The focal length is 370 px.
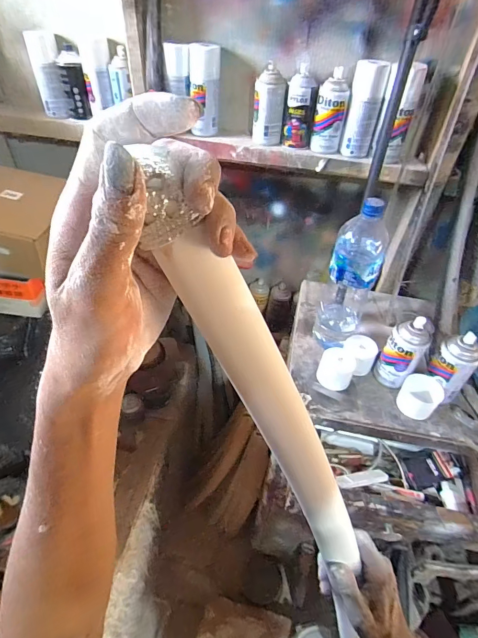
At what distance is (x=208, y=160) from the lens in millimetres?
157

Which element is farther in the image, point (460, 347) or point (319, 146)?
point (319, 146)

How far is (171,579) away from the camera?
1.284m

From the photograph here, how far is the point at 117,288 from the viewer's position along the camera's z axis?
15.2cm

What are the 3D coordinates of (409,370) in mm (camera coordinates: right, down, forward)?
(315, 94, 677)

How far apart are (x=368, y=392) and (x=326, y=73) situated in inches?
25.86

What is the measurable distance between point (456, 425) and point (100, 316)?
2.358 ft

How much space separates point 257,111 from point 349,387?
0.616m

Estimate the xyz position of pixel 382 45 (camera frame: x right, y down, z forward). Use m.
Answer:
(0.277, -0.526, 0.704)

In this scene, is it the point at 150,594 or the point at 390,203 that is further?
the point at 150,594

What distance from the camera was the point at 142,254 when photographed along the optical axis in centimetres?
18.5

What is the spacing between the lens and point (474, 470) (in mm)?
690

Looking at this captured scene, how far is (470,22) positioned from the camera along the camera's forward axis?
24.93 inches

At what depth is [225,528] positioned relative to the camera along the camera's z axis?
4.431ft

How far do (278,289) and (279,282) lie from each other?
0.024 meters

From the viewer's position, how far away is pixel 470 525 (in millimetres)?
596

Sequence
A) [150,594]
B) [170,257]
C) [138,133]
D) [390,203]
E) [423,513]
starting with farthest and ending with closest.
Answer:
1. [150,594]
2. [390,203]
3. [423,513]
4. [170,257]
5. [138,133]

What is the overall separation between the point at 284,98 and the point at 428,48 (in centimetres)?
27.9

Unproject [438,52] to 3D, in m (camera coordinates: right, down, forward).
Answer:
(0.375, -0.502, 0.689)

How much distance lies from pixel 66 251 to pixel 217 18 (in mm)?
838

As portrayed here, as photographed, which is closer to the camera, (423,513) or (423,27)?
(423,27)

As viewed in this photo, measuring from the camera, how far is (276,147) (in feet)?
2.672

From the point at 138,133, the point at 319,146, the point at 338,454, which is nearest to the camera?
the point at 138,133
